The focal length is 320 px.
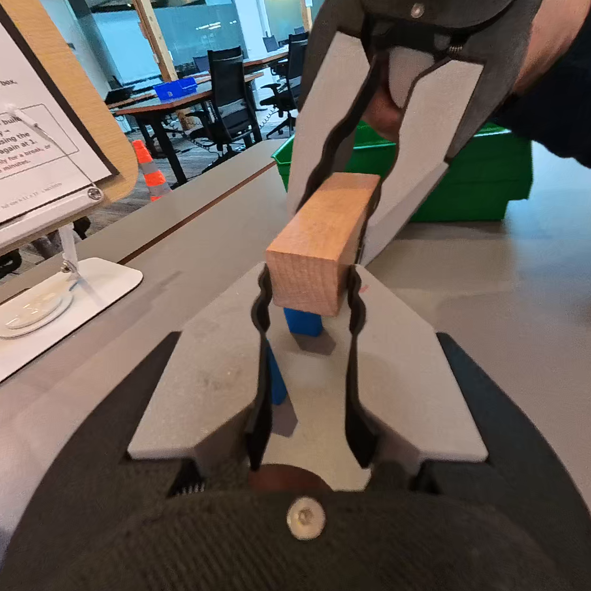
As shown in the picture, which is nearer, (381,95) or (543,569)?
(543,569)

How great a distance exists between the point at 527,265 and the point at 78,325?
487mm

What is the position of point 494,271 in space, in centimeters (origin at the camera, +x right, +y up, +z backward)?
(19.8, 2.4, -30.5)

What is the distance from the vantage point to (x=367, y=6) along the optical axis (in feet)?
0.47

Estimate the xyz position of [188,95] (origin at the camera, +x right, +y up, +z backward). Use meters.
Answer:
(-0.886, 1.689, -2.731)

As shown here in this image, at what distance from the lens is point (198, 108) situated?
130.49 inches

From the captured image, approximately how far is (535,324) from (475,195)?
17.5 centimetres

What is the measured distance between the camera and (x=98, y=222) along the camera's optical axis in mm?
2991

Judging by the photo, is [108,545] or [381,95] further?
[381,95]

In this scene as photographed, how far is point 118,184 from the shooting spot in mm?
371

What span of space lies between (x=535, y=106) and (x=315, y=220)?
0.649ft

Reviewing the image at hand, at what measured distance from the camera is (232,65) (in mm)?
2726

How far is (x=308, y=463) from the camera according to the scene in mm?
206

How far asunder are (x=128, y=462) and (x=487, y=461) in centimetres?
6.9

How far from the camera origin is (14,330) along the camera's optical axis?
0.39 meters

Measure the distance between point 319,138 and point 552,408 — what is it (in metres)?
0.22

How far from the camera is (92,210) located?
1.148ft

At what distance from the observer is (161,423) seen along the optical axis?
0.228 feet

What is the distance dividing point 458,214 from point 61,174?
43.5 centimetres

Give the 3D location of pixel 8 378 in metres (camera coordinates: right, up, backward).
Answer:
(-0.288, -0.083, -0.337)
